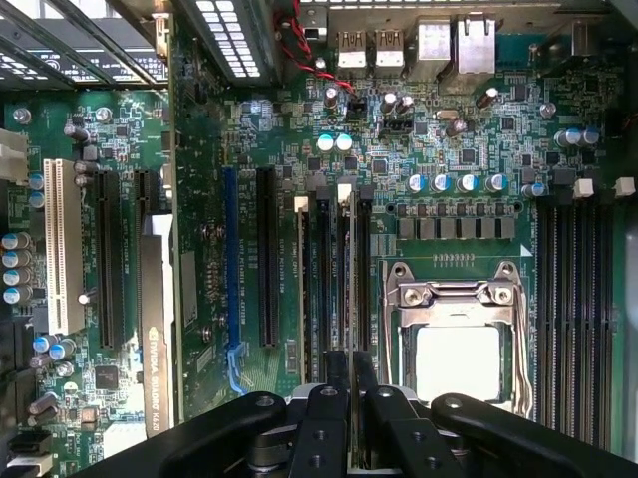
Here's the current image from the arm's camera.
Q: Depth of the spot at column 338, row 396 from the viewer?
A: 10.7 cm
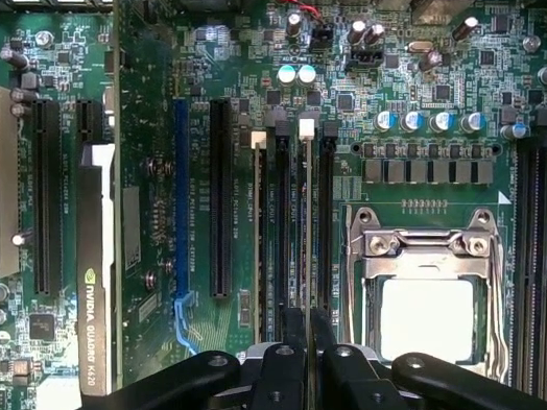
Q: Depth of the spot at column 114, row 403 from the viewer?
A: 8.4 cm
